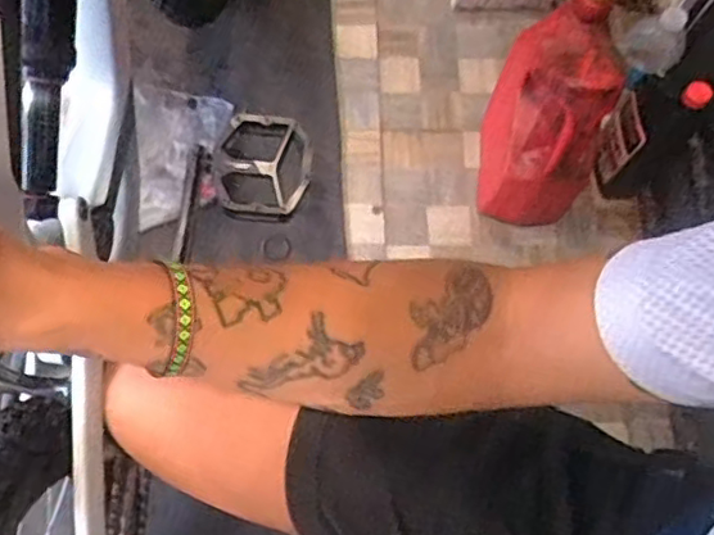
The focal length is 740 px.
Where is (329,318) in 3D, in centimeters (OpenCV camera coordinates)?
(-1.4, 2.4, 35.0)

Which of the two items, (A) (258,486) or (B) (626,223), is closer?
(A) (258,486)

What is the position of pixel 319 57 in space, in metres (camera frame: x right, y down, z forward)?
(-0.068, -0.361, 1.262)

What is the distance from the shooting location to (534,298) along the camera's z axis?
15.30 inches

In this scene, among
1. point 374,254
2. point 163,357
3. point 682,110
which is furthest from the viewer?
point 374,254

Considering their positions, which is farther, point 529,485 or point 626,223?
point 626,223

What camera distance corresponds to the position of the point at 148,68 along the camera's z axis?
119.6 centimetres

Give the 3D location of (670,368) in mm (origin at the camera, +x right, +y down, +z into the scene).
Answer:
(133, 43, 332)

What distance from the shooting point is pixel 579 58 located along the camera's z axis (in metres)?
0.94

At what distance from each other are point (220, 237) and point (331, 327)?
78.6 centimetres

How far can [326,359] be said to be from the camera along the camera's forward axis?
1.153 ft

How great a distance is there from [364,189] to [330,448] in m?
0.74

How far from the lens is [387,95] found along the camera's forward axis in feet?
4.11

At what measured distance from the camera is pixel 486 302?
0.38m

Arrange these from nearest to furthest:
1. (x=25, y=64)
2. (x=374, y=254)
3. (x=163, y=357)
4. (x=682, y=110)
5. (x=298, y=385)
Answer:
1. (x=163, y=357)
2. (x=298, y=385)
3. (x=25, y=64)
4. (x=682, y=110)
5. (x=374, y=254)

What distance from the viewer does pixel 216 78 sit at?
120.9 cm

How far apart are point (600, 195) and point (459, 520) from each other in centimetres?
84.8

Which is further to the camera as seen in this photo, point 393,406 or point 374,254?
point 374,254

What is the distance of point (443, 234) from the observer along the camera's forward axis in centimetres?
119.1

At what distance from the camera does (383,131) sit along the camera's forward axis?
1.24 m

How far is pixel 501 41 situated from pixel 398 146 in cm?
28.7

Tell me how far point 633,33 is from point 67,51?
86.0 centimetres

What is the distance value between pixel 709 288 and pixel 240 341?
19.6 centimetres
